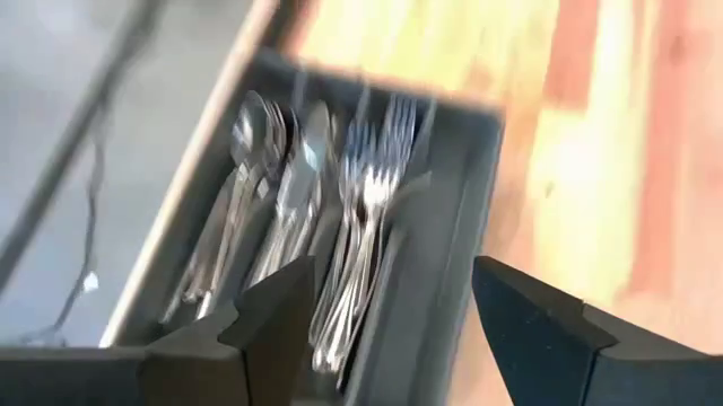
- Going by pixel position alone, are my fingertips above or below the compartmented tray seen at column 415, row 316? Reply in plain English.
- The fingertips appear above the compartmented tray seen at column 415, row 316 in the image.
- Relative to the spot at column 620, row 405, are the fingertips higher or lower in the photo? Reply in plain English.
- In the photo, the fingertips appear higher than the spot at column 620, row 405.
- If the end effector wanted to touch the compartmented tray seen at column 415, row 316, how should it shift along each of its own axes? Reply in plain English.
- You'd move 1.2 inches right, 5.2 inches down and 6.0 inches forward.
